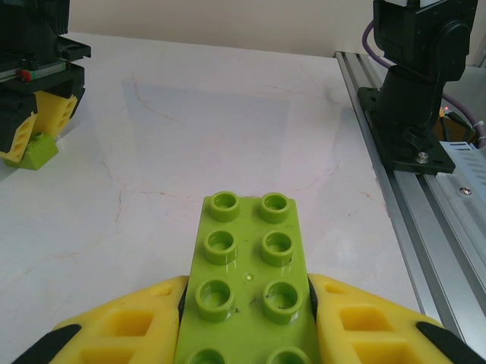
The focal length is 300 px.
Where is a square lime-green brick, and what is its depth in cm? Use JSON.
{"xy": [41, 149], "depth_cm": 27.0}
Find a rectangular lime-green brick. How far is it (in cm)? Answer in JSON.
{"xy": [247, 315], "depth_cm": 7.0}
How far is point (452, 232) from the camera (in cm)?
24.3
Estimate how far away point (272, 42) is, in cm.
62.6
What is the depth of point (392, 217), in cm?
25.3
